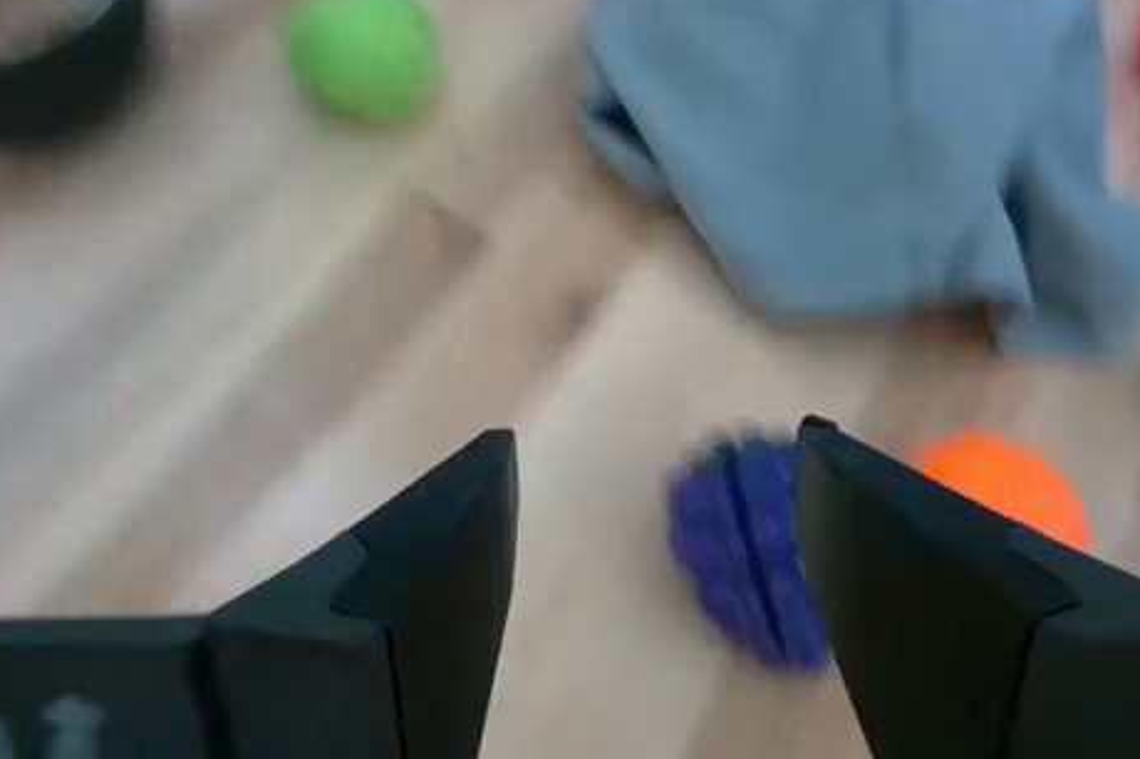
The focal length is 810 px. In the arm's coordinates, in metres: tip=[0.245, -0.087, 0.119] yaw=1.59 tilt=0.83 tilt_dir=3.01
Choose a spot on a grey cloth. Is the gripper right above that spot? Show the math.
Grey cloth: pixel (846, 88)
Where the gripper would land: (536, 599)
Offset right in the picture ≈ 0.095 m
Offset up in the picture ≈ 0.159 m
Picture right, in the arm's axes = (cos(yaw), sin(yaw)) = (cos(1.59), sin(1.59)) = (-0.019, 1.000)
Picture up, in the arm's axes = (-sin(yaw), cos(yaw)) = (-1.000, -0.019)
Move = offset right * picture right + offset up * picture up = 0.095 * (-0.019, 1.000) + 0.159 * (-1.000, -0.019) = (-0.161, 0.092) m
Goal = tip + move = (0.245, -0.087) + (-0.161, 0.092) = (0.084, 0.005) m
Length of the move = sqrt((-0.161)^2 + 0.092^2) = 0.185 m
Lined up (within 0.02 m)? 0.185 >= 0.02, so no
